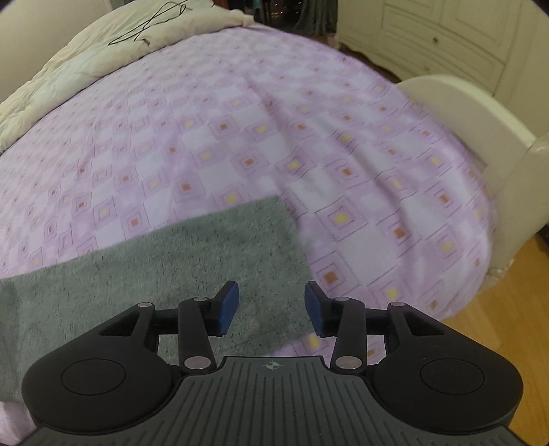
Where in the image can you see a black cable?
(150, 24)

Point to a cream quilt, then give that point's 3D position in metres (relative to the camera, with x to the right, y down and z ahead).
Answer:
[85,61], at (-0.680, -0.626, 0.592)

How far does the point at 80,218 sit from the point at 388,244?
40.4cm

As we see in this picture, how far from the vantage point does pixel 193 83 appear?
44.9 cm

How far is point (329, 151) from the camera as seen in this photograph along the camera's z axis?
0.974ft

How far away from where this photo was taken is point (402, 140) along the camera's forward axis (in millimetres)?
300

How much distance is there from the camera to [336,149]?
0.978 ft

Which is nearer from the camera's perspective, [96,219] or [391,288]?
[391,288]

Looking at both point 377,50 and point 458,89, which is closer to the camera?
point 458,89

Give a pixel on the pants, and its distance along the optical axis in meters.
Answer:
(171, 260), 0.245 meters

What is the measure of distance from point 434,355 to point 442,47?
1623 millimetres

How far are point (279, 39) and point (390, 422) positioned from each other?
29.16 inches

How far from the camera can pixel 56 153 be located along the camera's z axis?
41.9 cm

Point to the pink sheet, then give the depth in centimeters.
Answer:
(240,137), 33.4 centimeters

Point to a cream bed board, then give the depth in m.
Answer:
(480,137), 0.276 m

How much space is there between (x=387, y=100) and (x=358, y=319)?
15.71 inches

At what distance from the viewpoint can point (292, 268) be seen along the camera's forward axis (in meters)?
0.231

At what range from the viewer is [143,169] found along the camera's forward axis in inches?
13.00

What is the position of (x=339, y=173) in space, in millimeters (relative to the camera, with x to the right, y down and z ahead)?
(76, -67, 277)

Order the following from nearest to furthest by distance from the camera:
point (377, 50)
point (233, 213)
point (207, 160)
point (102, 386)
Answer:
point (102, 386) → point (233, 213) → point (207, 160) → point (377, 50)

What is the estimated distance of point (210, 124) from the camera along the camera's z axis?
14.13 inches

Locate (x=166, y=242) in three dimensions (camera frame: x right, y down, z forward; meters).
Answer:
(-0.112, 0.009, 0.258)
